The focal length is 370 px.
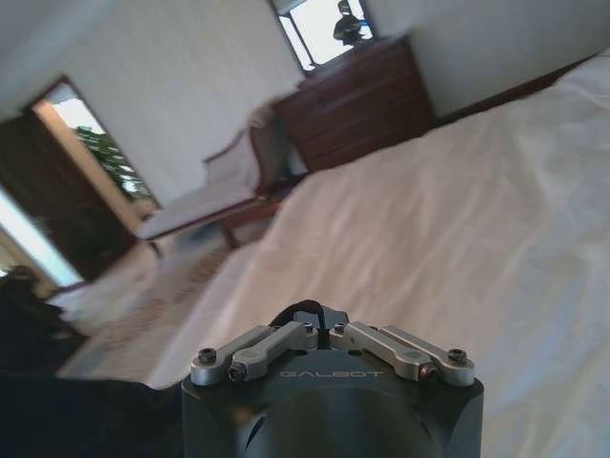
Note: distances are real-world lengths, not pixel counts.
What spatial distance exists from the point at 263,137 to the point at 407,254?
2.463 meters

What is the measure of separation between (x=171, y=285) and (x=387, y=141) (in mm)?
2172

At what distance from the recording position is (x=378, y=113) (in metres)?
2.883

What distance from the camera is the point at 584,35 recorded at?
107.15 inches

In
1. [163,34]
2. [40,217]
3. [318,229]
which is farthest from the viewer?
[40,217]

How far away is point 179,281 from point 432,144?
252.4 cm

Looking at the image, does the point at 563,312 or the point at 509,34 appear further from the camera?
the point at 509,34

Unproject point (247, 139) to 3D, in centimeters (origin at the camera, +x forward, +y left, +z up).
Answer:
(300.4, 42.9, 74.5)

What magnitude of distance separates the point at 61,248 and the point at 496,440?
4862 mm

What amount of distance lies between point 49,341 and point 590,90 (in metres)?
3.581

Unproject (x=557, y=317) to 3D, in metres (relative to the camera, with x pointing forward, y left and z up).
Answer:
(0.553, -0.384, -0.127)

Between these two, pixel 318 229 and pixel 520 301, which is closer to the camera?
pixel 520 301

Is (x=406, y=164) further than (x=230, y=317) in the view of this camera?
Yes

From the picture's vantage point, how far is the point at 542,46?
9.230 feet

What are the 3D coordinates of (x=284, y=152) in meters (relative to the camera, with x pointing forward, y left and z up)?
(3.500, 0.151, 0.750)

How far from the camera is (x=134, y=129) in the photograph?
4092 millimetres

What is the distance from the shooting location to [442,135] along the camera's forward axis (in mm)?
1365

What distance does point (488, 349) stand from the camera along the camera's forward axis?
0.558 metres

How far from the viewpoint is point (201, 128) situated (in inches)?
152.86

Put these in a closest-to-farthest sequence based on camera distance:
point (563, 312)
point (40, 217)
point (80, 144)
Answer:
point (563, 312), point (40, 217), point (80, 144)

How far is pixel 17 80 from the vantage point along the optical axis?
4.124 metres

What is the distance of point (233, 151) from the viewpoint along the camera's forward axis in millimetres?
3805

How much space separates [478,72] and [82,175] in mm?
4569
